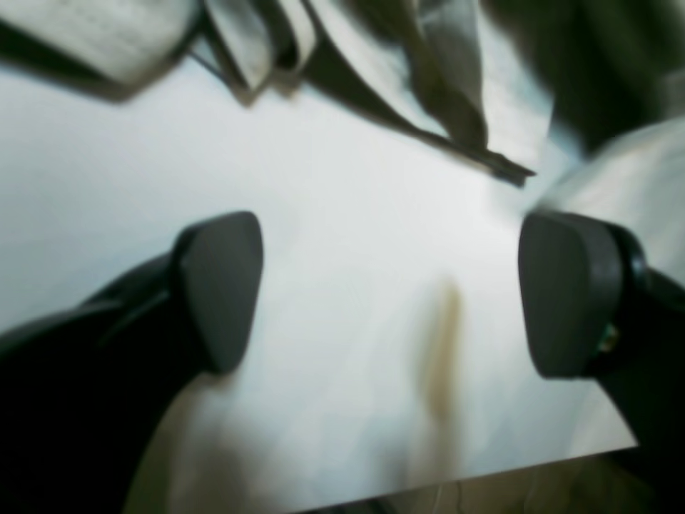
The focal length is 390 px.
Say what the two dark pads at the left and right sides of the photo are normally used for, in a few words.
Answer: gripping and holding objects
please estimate depth for pixel (x=6, y=134)
Measure in centimeters.
Answer: 8.7 centimetres
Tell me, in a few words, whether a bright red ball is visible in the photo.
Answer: no, there isn't one
From the camera, how far is pixel (x=412, y=251), in centimeters?
Answer: 13.7 centimetres
Camera-to-spot at pixel (x=72, y=157) range, in centimeters?
Answer: 9.2 centimetres
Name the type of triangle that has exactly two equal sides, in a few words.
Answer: an isosceles triangle
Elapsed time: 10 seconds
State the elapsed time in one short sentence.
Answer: The elapsed time is 10 seconds.
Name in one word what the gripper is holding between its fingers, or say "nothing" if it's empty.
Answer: nothing
